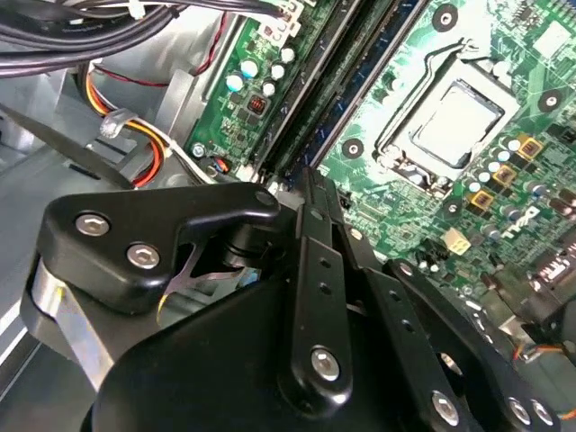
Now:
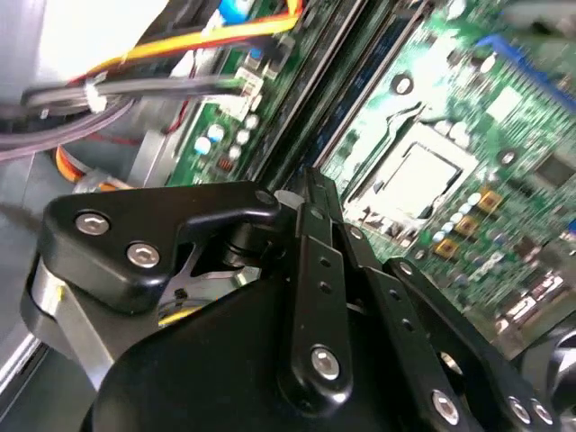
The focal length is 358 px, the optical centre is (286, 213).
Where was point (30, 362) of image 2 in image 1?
hidden
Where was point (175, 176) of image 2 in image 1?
[202, 121]
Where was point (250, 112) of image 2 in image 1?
[288, 41]
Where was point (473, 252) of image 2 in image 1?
[509, 206]
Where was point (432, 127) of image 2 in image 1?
[474, 65]
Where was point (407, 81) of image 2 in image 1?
[449, 14]
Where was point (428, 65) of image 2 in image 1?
out of view
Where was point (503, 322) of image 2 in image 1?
[536, 283]
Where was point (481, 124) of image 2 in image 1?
[525, 64]
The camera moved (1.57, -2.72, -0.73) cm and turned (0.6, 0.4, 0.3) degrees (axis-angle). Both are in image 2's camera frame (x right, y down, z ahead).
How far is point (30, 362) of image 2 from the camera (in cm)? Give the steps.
In image 1: hidden, so can't triangulate
Estimated depth ~ 16.6 cm
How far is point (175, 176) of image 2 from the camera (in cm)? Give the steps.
In image 1: (202, 121)
Lens distortion: small
Corrected for the turn = (202, 121) rotated by (-0.6, -0.4, -0.3) degrees = (199, 125)
Parallax in y = 125 - 176 = -51 px
Pixels from centre = 125 - 213 = -88 px
Depth = (focal length * move down - pixels from centre * move ahead) / parallax = (358 * (-2.72) - (-88) * (-0.73)) / (-51) = (-973.76 - 64.24) / (-51) = -1038 / (-51) = 20.4 cm
